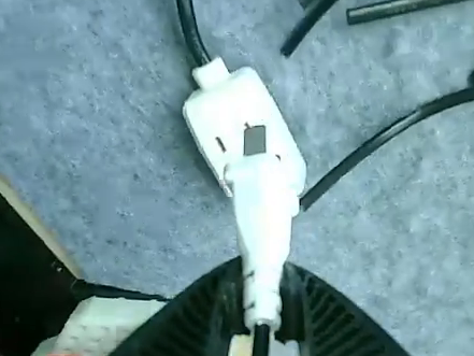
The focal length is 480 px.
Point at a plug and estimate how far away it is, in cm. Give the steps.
Location: (231, 102)
Opposite edges: (202, 153), (281, 114)
Span in pixels = sqrt((281 - 202)^2 + (153 - 114)^2) = 88 px
Physical span ≈ 3.2 cm
Depth = focal length * physical span / span in pixels = 480 * 3.2 / 88 = 17.5 cm
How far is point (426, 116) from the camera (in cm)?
18.4
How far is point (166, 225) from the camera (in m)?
0.215
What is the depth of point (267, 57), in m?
0.178
